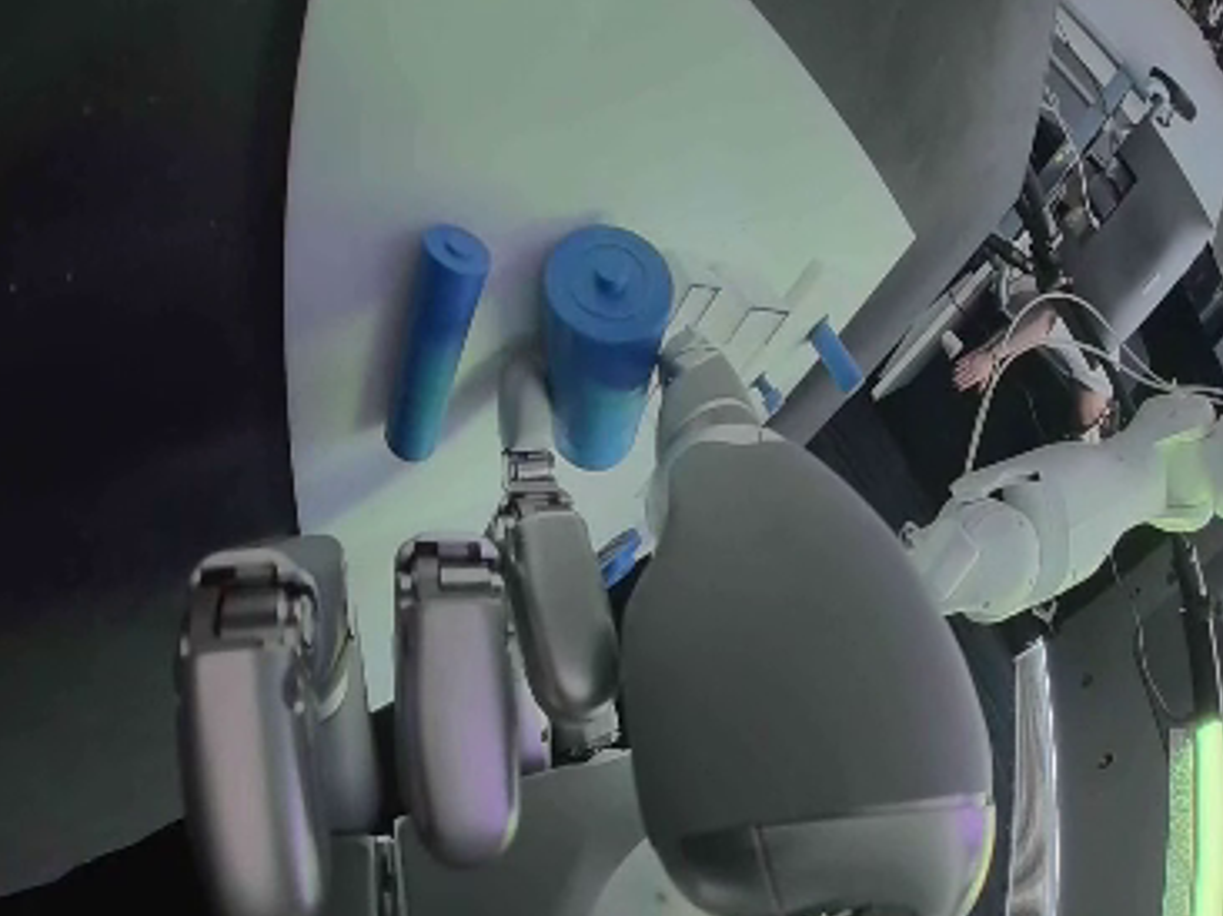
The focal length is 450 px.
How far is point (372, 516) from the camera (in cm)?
13.9
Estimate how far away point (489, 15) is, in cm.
5.8
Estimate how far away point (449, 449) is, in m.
0.14
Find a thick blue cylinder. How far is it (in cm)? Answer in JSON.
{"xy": [593, 342], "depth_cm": 10.4}
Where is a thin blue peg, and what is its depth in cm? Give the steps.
Location: (436, 342)
Edge pixels: (408, 462), (460, 227)
Apparent span = sqrt((460 - 408)^2 + (462 - 227)^2) = 241 px
Actual span ≈ 4.9 cm
Depth = focal length * actual span / apparent span = 450 * 4.9 / 241 = 9.1 cm
